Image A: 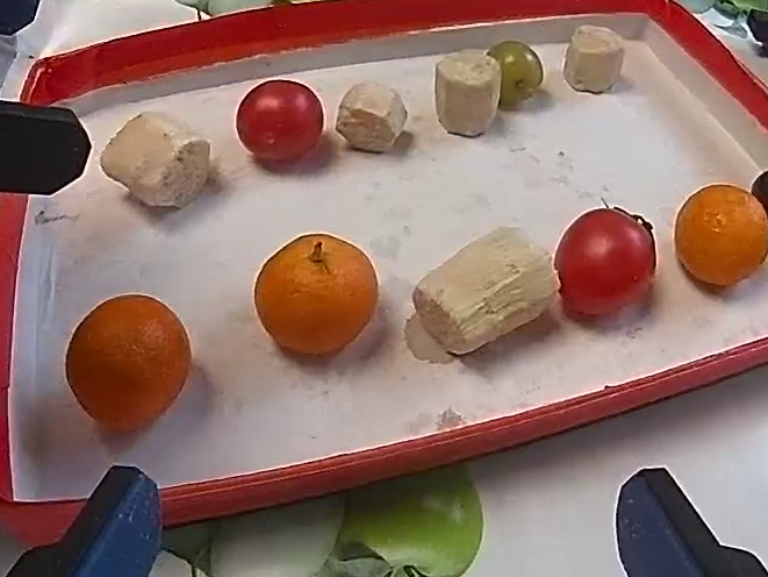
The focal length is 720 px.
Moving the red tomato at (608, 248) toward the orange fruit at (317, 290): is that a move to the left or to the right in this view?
Left
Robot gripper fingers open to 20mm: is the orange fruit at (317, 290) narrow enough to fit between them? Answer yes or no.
No
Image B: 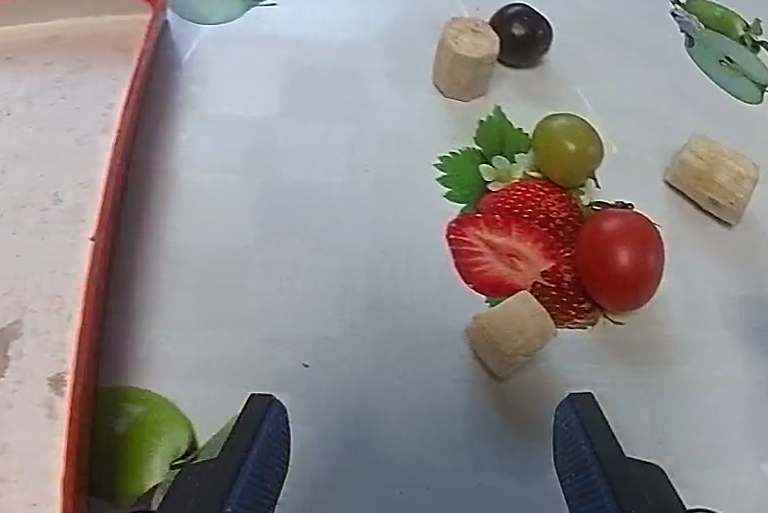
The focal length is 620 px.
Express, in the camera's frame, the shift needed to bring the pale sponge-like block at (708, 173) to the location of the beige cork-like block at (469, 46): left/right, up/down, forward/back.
Left by 94mm, up by 48mm and forward by 5mm
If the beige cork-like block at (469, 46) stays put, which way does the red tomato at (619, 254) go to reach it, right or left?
Left
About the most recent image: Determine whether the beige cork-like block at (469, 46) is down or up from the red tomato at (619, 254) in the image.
Up
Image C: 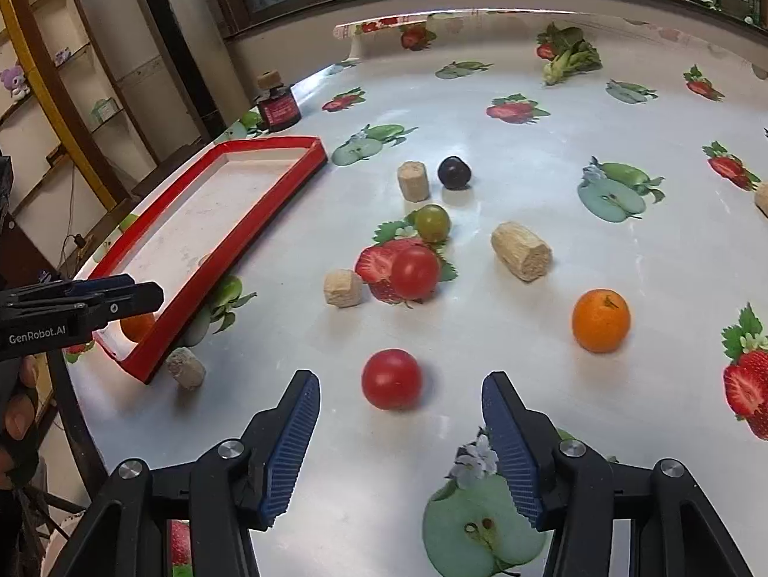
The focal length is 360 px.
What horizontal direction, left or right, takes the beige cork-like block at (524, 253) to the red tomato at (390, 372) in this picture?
Left
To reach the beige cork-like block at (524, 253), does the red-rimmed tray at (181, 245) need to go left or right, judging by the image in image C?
Right
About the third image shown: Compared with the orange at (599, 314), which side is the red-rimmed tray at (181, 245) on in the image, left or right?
Left
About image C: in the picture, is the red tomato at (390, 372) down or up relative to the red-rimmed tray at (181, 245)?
Down
